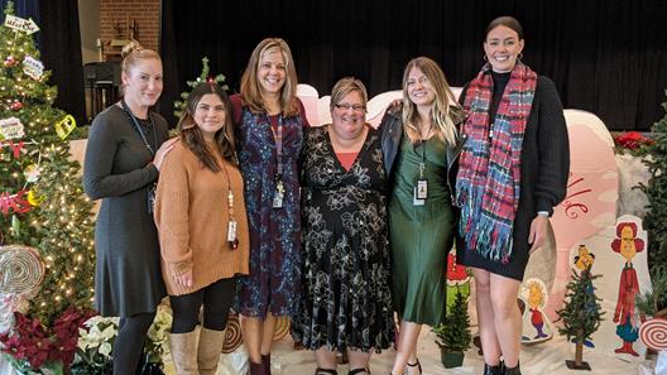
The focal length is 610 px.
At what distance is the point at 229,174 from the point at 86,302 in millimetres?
1275

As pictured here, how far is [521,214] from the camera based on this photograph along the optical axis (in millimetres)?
2501

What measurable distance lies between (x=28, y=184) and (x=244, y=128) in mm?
1407

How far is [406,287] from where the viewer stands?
2.63 metres

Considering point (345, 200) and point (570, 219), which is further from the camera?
point (570, 219)

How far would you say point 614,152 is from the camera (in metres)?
3.85

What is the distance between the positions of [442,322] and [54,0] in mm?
4633

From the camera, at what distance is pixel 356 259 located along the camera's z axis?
102 inches

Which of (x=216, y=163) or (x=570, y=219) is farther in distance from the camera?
(x=570, y=219)

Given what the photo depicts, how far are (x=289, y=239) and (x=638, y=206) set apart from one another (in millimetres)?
2417

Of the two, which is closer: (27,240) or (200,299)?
(200,299)

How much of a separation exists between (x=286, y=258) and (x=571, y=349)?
180 centimetres

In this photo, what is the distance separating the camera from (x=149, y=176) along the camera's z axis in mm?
2256

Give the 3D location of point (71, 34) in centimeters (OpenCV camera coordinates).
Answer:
(-248, -145, 578)

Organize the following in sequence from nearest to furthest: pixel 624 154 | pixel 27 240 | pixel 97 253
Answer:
1. pixel 97 253
2. pixel 27 240
3. pixel 624 154

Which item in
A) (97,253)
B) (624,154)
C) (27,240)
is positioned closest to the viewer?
(97,253)

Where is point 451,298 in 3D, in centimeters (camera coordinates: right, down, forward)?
(66, 62, 337)

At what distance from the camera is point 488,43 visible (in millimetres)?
2514

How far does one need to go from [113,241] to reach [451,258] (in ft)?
6.31

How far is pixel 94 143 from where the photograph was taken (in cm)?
220

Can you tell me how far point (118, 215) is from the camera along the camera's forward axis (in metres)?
2.27

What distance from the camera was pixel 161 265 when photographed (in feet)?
7.72

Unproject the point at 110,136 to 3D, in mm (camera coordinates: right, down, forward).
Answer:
(-807, -183, 2215)
